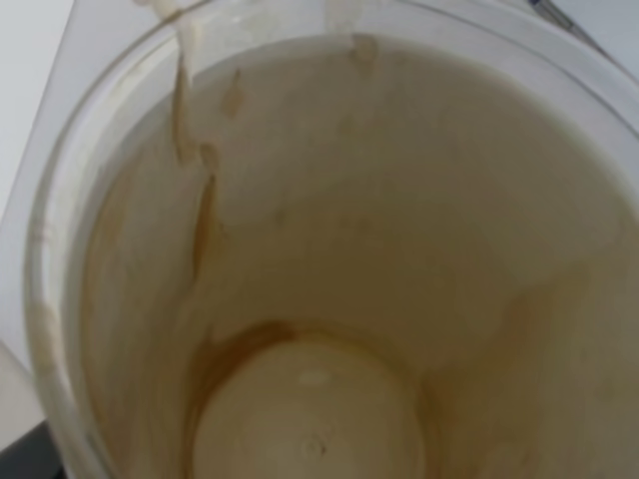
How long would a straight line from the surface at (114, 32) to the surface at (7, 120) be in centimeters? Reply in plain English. Estimated: 5.5 cm.
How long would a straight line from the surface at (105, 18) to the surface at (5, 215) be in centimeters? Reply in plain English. Estimated: 11.8 cm.
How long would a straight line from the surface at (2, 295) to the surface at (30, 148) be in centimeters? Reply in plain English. Estimated: 14.1 cm.
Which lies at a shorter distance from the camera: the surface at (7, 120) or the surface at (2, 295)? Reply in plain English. The surface at (7, 120) is closer to the camera.
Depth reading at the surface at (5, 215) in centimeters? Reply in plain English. Depth: 29.9 cm.
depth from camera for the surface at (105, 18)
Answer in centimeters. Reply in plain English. Its depth is about 23.9 cm.
